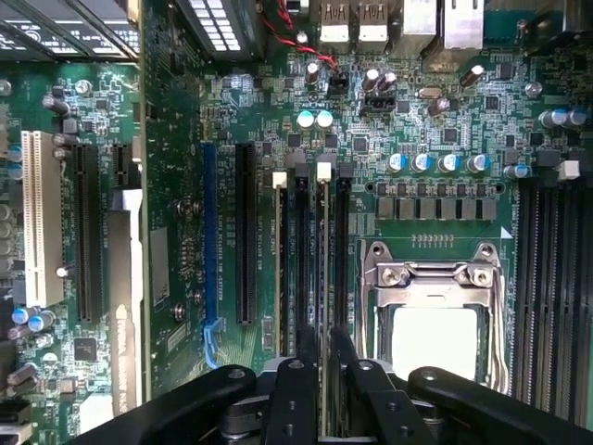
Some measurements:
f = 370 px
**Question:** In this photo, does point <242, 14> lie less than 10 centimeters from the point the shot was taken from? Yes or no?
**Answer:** No.

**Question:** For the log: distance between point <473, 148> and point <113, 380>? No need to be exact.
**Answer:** 19 centimeters.

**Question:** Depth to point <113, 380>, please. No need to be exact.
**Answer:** 12 centimeters.

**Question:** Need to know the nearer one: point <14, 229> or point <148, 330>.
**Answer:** Point <148, 330>.

